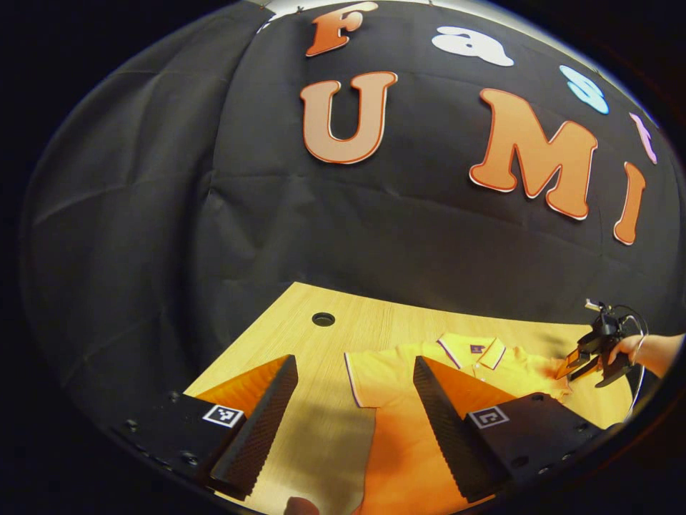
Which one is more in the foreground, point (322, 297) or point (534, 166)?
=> Point (534, 166).
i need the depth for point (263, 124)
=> About 516 millimeters.
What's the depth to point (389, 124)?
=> About 446 millimeters.
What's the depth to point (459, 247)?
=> About 505 millimeters.
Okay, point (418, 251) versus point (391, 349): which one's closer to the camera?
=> Point (391, 349).
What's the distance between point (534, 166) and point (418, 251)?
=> About 389 millimeters.
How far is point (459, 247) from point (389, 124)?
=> About 376 millimeters.
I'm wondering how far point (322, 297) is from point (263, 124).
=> About 580 millimeters.
